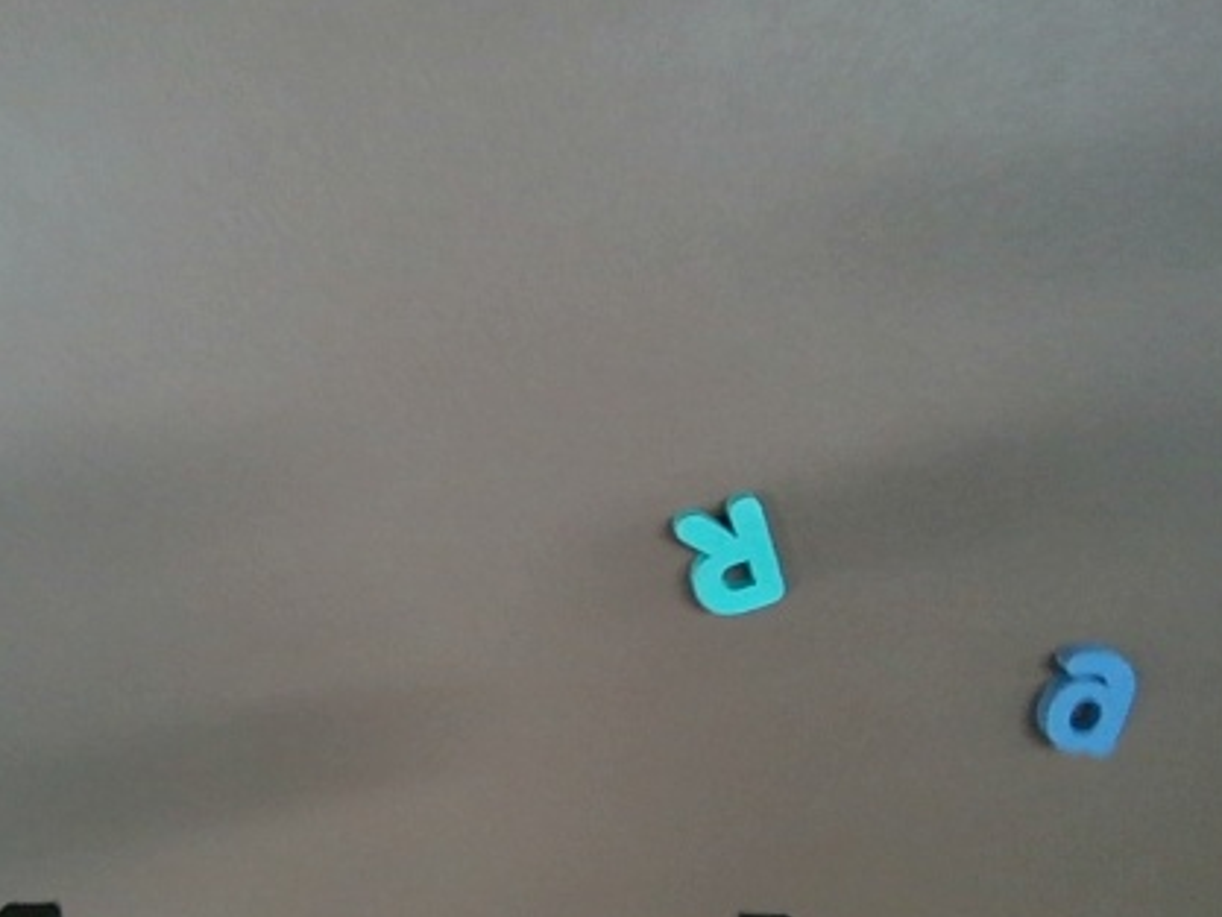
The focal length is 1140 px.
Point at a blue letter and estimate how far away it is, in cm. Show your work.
Pixel: (739, 569)
Edges: (719, 522), (744, 609)
Apparent size = √((744 - 719)² + (609 - 522)²) = 91 px
Physical size ≈ 2.8 cm
Depth = focal length · physical size / apparent size = 1140 · 2.8 / 91 = 35.1 cm
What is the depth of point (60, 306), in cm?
32.6
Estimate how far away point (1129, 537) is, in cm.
33.8
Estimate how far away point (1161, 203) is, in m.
0.31
